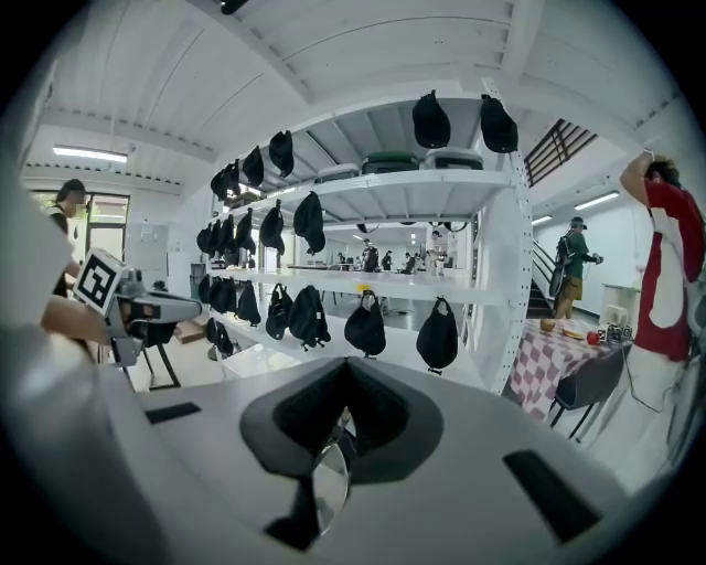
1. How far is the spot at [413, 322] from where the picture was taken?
I'd estimate 2.36 m.
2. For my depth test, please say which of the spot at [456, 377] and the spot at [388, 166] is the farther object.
The spot at [388, 166] sits farther back.
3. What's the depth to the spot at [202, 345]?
The spot at [202, 345] sits about 1.66 m away.
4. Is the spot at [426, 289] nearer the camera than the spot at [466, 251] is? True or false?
True
